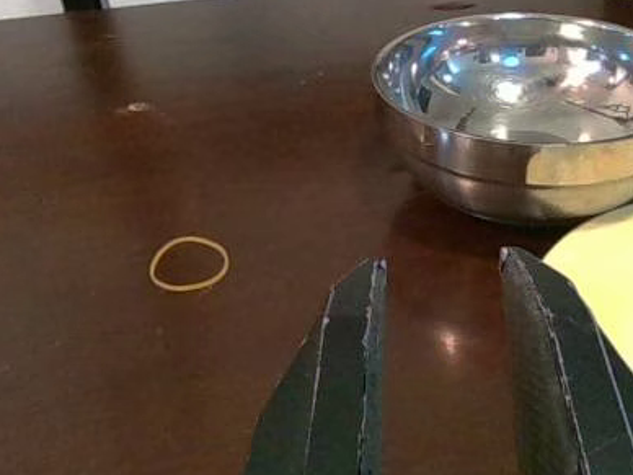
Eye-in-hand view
Input: need distance pixel (632,438) to pixel (253,185)
Answer in centimetres.
Output: roughly 35.9 cm
Input: need distance pixel (508,217) to pixel (168,288)
Answer in centimetres.
Output: roughly 17.1 cm
Input: need distance pixel (588,118) to pixel (527,64)
Answer in centimetres.
Output: roughly 5.0 cm
Input: Tell me which of pixel (253,185) and pixel (508,217) is more distant from the lens.
Output: It would be pixel (253,185).
Input: What's the camera depth reading for pixel (632,438)? Answer in centimetres.
Output: I'd say 6.9 cm.
Input: From this vantage point, how far off is pixel (168,288)? Answer in centimetres.
Output: 34.5 cm, roughly.
